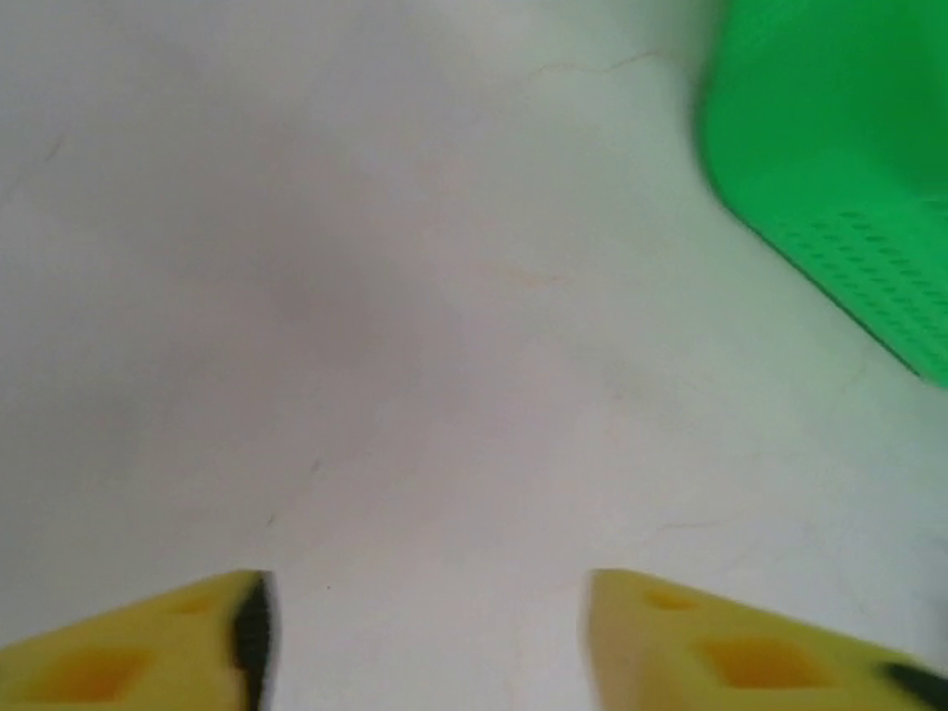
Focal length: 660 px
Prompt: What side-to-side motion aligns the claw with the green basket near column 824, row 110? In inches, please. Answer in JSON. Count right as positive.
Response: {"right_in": 4.4}

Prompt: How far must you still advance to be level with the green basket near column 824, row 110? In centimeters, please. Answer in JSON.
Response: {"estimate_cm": 12.6}

